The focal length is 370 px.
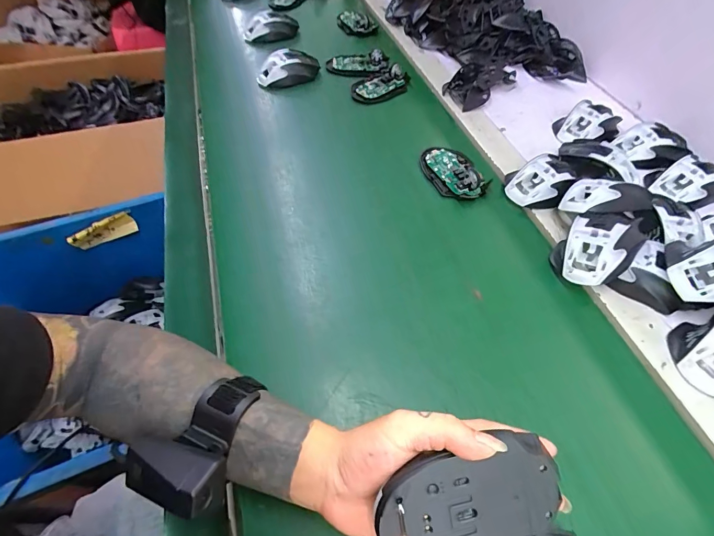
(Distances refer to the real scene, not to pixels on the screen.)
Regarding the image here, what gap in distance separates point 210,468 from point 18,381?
5.71 inches

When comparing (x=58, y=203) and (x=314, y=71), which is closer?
(x=314, y=71)

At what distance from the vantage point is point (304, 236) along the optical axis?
1.524ft

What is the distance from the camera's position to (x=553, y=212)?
48.4 cm

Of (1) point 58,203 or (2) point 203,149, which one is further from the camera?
(1) point 58,203

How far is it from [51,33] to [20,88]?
2.164 feet

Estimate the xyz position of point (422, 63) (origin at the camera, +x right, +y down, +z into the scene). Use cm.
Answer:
(13.3, -41.2, 74.5)

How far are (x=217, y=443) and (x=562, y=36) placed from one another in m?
0.900

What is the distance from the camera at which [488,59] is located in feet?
2.290

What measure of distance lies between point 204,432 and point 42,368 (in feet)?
0.391

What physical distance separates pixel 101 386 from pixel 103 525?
0.768 feet

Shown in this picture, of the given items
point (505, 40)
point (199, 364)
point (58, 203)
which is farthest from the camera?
point (58, 203)

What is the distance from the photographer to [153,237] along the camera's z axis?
0.797 meters

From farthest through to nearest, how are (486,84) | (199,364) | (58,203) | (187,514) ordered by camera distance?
(58,203) > (486,84) > (199,364) > (187,514)

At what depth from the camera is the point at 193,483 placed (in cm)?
21.9

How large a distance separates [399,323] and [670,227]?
34.8cm

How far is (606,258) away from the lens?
0.391 meters

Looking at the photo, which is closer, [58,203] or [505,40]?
[505,40]

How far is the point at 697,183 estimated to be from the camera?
0.483 meters

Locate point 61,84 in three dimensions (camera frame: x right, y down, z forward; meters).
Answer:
(-0.802, -0.499, 1.002)

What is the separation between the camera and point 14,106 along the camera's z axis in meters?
0.984

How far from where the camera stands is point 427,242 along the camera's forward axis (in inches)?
17.12

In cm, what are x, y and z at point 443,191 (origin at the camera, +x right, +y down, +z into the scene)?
(12.0, -10.5, 51.0)
